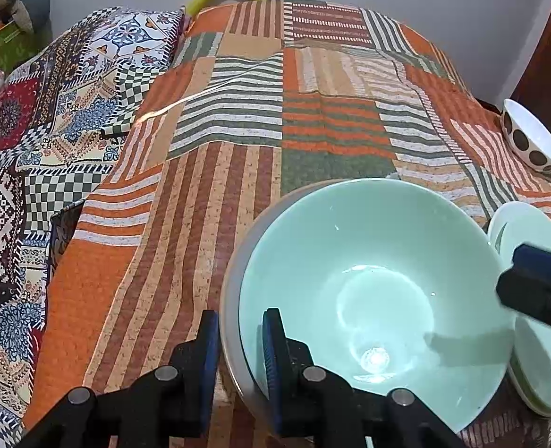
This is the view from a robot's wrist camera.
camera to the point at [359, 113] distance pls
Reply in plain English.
Looking through the camera, the point at [359, 113] is about 31.2 centimetres away.
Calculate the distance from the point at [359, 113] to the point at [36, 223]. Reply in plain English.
The point at [36, 223] lies at a distance from the point at [359, 113] of about 48.4 centimetres.
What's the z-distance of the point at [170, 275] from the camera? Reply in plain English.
The point at [170, 275] has a depth from the camera of 19.0 centimetres.
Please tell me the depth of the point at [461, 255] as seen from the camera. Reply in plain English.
Relative to the camera, the point at [461, 255] sits at a depth of 14.5 centimetres.
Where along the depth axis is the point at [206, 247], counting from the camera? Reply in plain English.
The z-distance from the camera to the point at [206, 247] is 19.1 centimetres.
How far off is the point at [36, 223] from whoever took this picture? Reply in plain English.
Relative to the camera, the point at [36, 223] sits at a depth of 33.9 centimetres.
